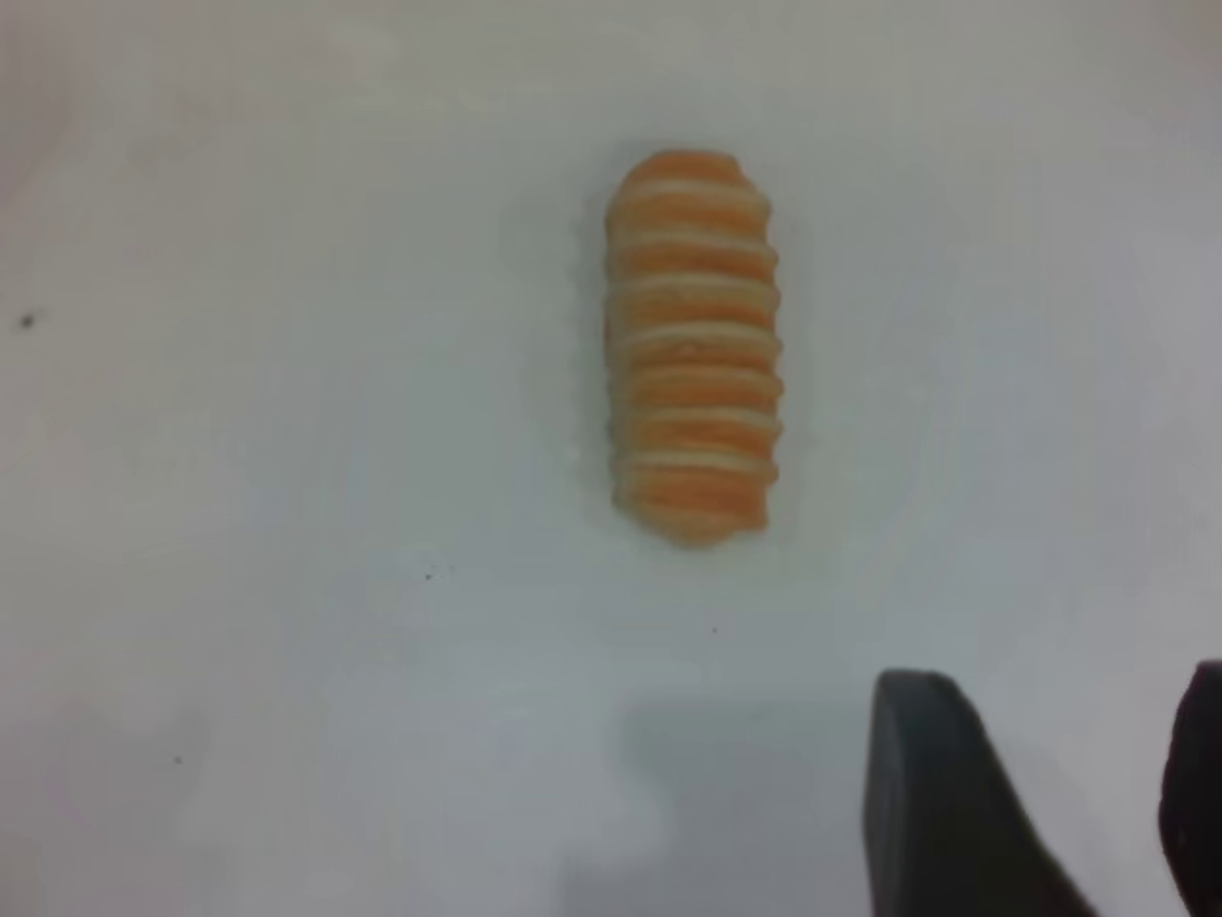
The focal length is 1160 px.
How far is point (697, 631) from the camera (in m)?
0.425
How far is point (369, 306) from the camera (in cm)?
44.9
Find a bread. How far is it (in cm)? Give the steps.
Location: (692, 344)
Edge pixels: (688, 149), (697, 544)
Apparent span = √((697 - 688)² + (544 - 149)²) = 395 px
Actual span ≈ 14.8 cm
Depth = focal length × actual span / apparent span = 1160 × 14.8 / 395 = 43.5 cm
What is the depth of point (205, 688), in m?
0.412
